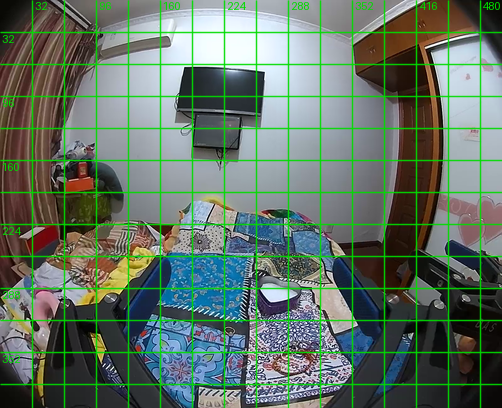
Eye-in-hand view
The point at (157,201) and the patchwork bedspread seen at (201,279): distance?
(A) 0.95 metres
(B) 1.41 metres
B

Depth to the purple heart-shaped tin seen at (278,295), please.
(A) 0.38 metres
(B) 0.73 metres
A

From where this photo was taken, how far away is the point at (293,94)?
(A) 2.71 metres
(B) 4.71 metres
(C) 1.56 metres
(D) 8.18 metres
C

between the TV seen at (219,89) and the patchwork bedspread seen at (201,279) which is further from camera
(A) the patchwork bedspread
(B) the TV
B

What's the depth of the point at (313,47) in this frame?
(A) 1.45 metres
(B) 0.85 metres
A

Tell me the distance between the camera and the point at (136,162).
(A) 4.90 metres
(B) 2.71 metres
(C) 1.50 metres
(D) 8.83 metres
C

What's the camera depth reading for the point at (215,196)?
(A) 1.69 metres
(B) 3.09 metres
A

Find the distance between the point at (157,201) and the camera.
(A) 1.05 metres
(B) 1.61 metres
B

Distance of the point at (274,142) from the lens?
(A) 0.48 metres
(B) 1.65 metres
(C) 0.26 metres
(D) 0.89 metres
B

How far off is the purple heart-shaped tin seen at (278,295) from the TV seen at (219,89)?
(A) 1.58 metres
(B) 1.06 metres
A

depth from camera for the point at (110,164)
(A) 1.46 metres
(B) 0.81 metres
A

